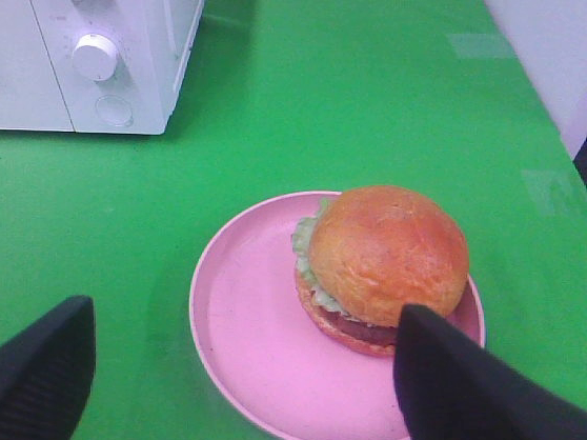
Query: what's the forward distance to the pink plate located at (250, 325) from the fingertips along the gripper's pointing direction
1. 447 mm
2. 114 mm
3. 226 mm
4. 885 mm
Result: 3.
